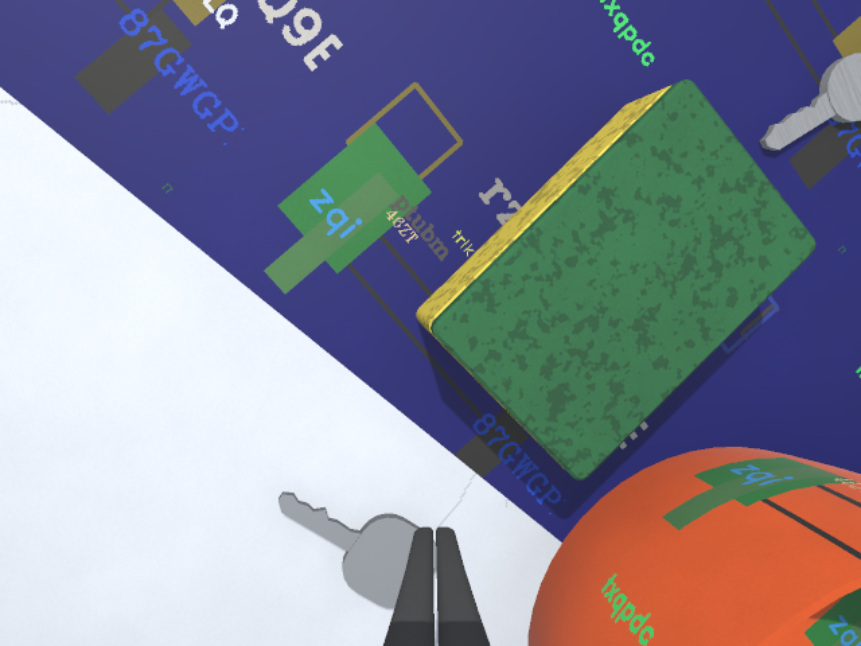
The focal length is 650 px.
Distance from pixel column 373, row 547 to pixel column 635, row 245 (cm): 12
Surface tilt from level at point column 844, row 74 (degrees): 0
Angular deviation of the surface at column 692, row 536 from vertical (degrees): 4
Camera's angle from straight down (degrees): 12
